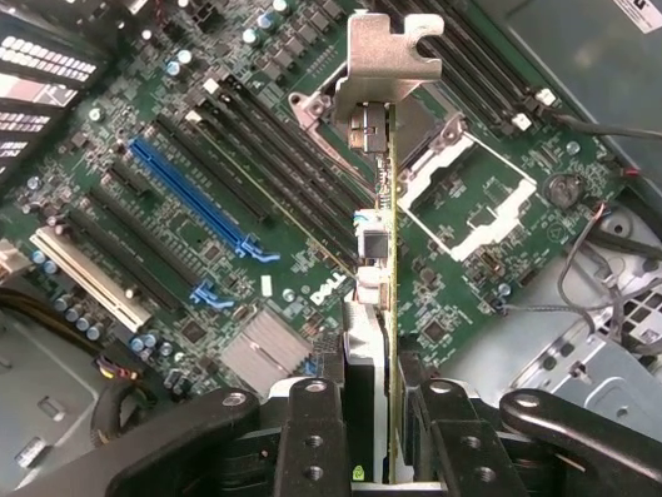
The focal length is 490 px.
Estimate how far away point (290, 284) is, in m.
0.318
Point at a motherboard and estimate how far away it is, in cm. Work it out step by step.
Location: (183, 219)
Edge pixels: (141, 25), (463, 345)
Apparent size = √((463 − 141)² + (345 − 25)²) = 454 px
Actual size ≈ 28.7 cm
Distance = focal length × actual size ÷ apparent size = 490 × 28.7 ÷ 454 = 31.0 cm
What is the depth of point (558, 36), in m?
0.264
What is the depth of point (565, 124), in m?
0.286
